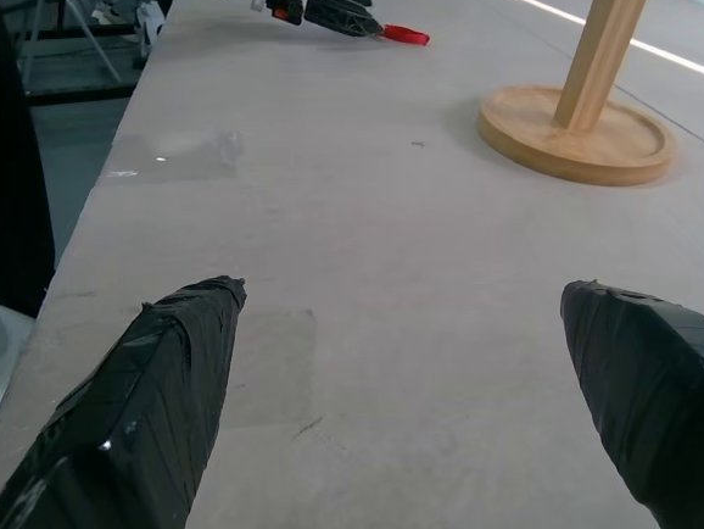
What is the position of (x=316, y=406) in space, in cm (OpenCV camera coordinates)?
(-1.1, 4.5, 15.3)

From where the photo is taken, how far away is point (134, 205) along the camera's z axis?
0.758ft

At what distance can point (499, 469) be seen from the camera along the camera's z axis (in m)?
0.137

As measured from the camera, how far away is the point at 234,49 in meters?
0.411

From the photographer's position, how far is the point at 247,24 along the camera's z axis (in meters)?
0.468

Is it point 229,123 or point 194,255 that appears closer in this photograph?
point 194,255

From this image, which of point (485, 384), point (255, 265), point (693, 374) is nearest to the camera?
point (693, 374)

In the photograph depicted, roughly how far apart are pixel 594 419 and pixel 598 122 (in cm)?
28.2

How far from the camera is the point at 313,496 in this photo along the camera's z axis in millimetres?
131

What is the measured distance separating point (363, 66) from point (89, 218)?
25.8cm

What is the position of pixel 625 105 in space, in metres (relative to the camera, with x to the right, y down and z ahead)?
(0.187, -0.109, 0.325)

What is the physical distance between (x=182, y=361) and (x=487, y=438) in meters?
0.106

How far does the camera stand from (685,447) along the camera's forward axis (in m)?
0.065

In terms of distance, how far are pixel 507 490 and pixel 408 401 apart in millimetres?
38

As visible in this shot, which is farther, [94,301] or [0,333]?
[0,333]

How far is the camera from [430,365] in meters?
0.166

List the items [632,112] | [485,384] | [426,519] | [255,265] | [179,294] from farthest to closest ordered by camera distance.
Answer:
[632,112]
[255,265]
[485,384]
[426,519]
[179,294]

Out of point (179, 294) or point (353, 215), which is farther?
point (353, 215)

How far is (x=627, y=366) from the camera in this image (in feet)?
0.254

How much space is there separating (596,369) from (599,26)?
10.23 inches

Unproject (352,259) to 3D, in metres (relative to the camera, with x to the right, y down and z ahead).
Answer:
(0.000, -0.002, 0.208)

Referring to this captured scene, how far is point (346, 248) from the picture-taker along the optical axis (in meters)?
0.213

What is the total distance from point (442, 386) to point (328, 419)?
0.039 m
